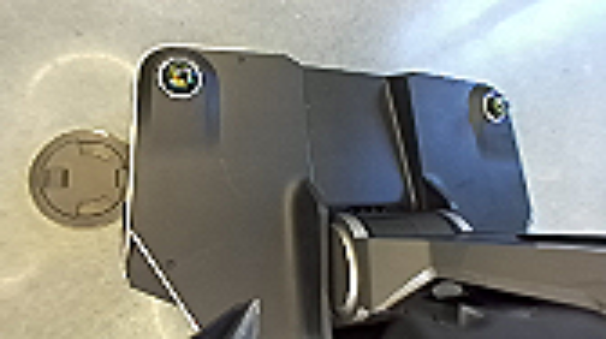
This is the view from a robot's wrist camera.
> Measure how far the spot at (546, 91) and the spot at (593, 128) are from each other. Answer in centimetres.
Roughly 24 centimetres.
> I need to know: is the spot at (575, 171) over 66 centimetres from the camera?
Yes.
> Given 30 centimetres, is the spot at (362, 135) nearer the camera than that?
No.
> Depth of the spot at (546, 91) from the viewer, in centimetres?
Roughly 112 centimetres.
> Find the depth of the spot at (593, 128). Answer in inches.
Roughly 46 inches.
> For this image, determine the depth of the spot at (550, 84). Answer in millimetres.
Roughly 1128 millimetres.
